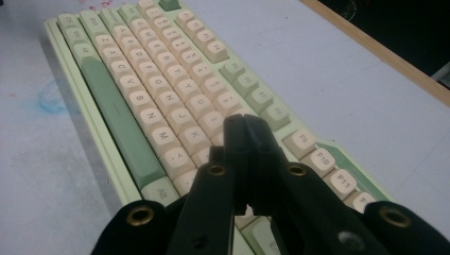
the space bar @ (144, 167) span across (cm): 1.6
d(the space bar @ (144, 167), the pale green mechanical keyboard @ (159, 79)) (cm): 7.6
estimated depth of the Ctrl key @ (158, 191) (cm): 13.3
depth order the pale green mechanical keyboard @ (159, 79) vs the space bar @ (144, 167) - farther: pale green mechanical keyboard
